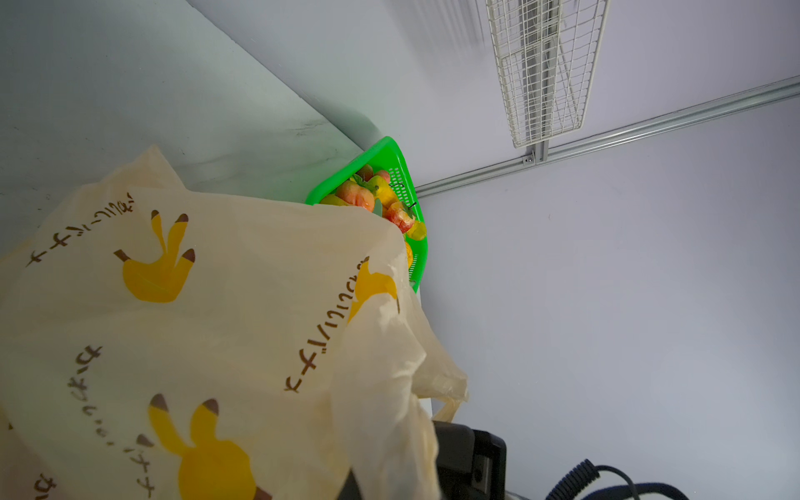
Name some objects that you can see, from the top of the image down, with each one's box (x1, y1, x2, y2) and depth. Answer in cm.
white wire rack: [487, 0, 610, 148]; 43.4 cm
green plastic basket: [305, 136, 428, 292]; 58.0 cm
red and yellow fruit: [336, 180, 375, 212]; 40.6 cm
red and yellow fruit: [384, 201, 415, 233]; 52.2 cm

